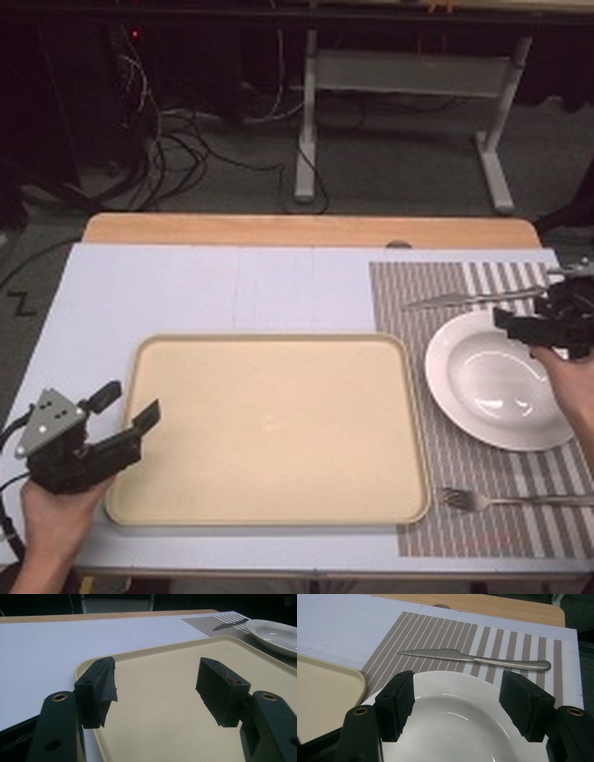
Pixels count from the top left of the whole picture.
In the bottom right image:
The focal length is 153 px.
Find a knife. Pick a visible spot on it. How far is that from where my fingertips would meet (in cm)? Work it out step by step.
Where the fingertips would meet: at (457, 686), depth ~ 11.2 cm
Knife: at (472, 658), depth ~ 23.0 cm
Forward = object depth - fingertip depth = 23.0 - 11.2 = 11.8 cm
Right of the fingertips ~ 3.2 cm
Down from the fingertips ~ -3.5 cm
Distance = sqrt(forward**2 + right**2 + down**2) = sqrt(11.8**2 + 3.2**2 + (-3.5)**2) = 12.7 cm
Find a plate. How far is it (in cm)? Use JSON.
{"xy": [458, 723], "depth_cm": 18.5}
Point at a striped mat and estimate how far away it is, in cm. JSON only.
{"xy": [444, 632], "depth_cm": 26.6}
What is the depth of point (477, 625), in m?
0.272
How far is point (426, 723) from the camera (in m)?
0.184
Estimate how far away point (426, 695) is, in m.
0.180
